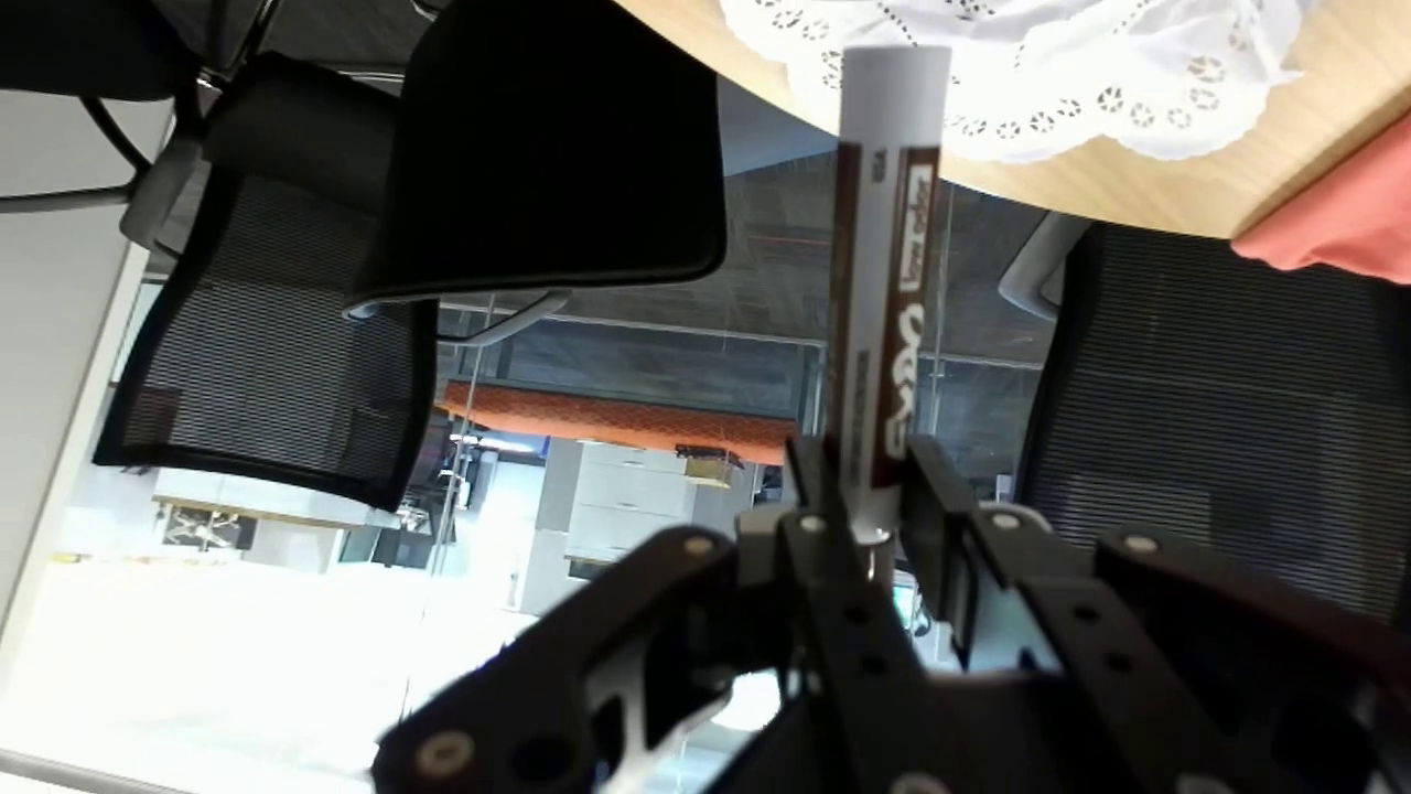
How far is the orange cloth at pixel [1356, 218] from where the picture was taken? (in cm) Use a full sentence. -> The photo places the orange cloth at pixel [1356, 218] at a depth of 43.8 cm.
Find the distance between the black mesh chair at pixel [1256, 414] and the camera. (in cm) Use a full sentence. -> In camera coordinates, the black mesh chair at pixel [1256, 414] has a depth of 86.7 cm.
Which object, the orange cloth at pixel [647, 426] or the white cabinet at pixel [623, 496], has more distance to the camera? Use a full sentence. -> Of the orange cloth at pixel [647, 426] and the white cabinet at pixel [623, 496], the one sitting further away is the white cabinet.
